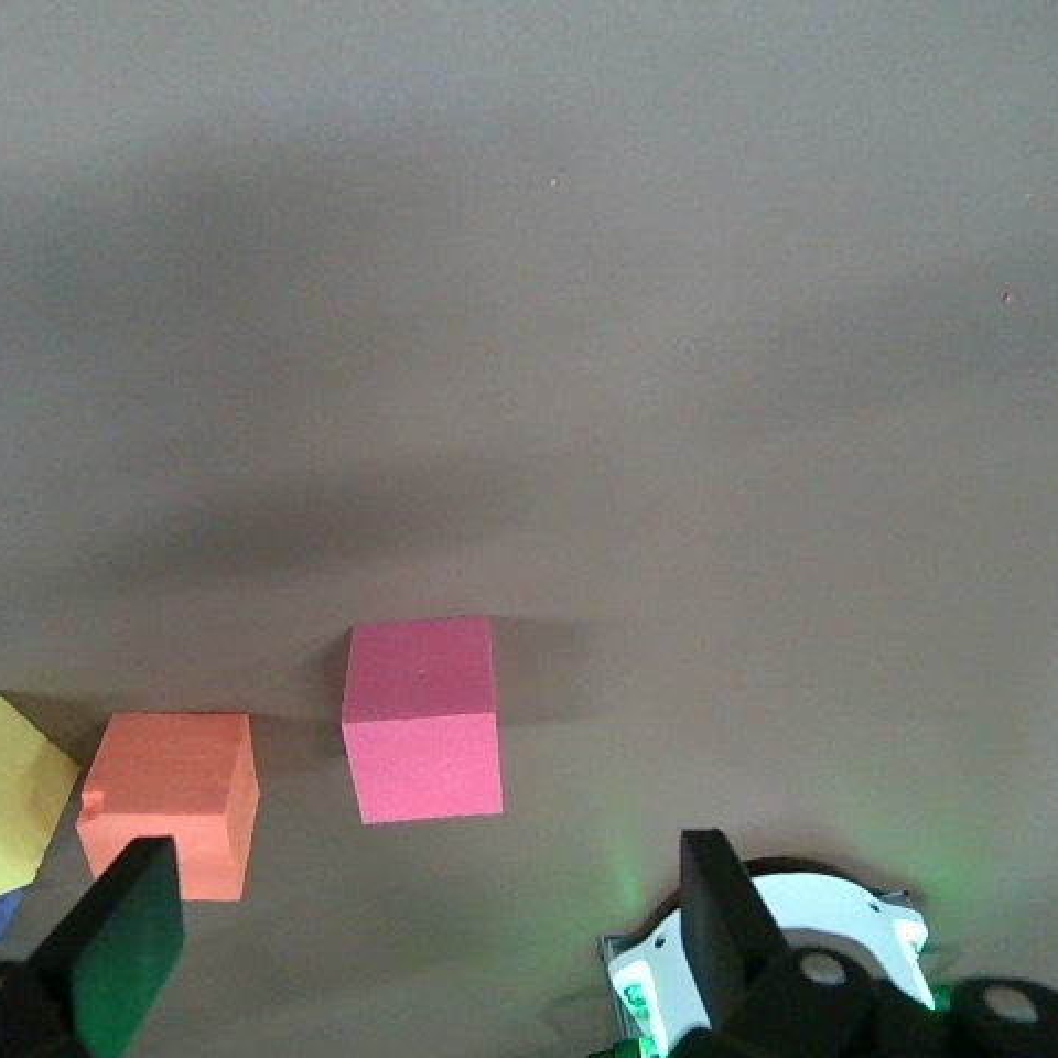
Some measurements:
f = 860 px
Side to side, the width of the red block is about 2.3 inches.
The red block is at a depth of 12.9 inches.
